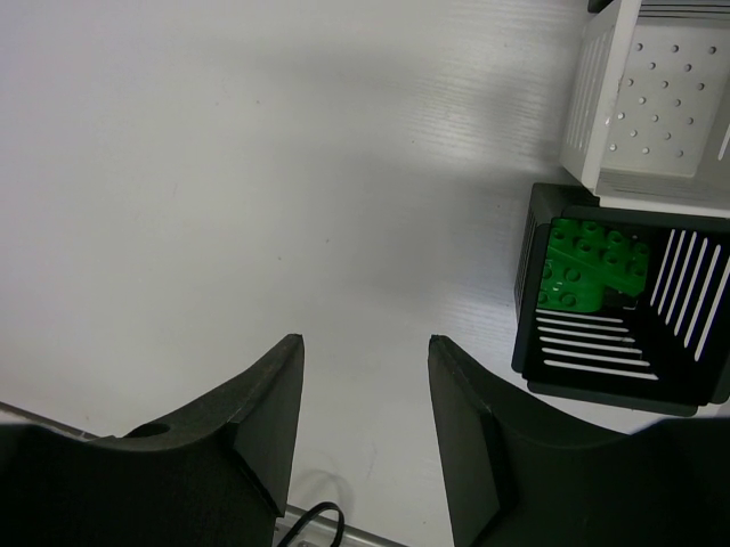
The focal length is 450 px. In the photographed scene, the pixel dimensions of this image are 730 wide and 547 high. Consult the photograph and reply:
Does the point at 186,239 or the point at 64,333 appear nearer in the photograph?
the point at 186,239

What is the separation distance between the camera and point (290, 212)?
319mm

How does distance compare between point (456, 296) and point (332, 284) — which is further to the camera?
point (332, 284)

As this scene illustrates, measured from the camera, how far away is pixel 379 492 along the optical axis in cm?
38.2

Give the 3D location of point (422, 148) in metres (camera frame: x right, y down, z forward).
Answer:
(0.031, -0.082, 0.282)

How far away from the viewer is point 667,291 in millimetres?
238

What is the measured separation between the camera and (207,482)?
6.1 centimetres

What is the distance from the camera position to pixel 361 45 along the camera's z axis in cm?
27.1

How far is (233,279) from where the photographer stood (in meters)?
0.349

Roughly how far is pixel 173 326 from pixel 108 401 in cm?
12.6

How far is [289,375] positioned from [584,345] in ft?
0.573

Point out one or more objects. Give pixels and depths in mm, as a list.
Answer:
- white perforated box (656, 101): 240 mm
- black slatted container (594, 353): 226 mm

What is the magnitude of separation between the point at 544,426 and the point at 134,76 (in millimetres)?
355

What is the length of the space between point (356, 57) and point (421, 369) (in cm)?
21.7

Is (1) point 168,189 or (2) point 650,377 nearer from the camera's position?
(2) point 650,377

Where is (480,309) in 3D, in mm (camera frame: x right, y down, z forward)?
(73, 21, 307)

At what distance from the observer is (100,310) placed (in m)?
0.393

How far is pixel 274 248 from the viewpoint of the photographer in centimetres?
33.1
